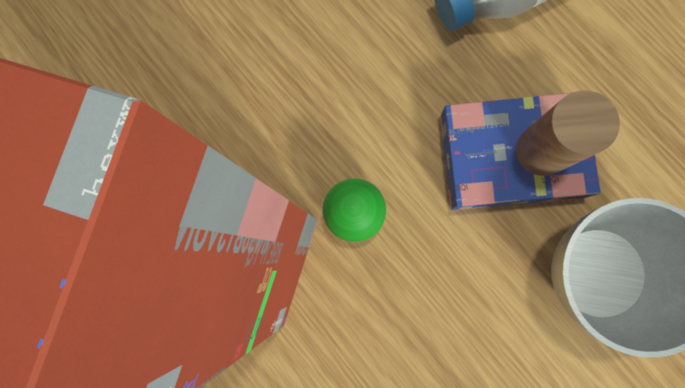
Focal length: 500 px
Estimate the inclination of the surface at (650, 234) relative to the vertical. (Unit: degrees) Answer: 16
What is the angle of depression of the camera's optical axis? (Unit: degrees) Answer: 82
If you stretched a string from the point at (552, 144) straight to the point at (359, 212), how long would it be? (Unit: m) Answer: 0.110
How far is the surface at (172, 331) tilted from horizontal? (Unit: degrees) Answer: 90
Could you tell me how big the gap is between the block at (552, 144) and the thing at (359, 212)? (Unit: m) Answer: 0.043
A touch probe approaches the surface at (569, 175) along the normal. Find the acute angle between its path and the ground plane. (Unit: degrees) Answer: 90
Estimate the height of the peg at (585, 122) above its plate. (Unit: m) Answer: 0.063
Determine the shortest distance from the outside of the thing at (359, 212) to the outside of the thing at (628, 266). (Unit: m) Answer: 0.099
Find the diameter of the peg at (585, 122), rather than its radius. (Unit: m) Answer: 0.032
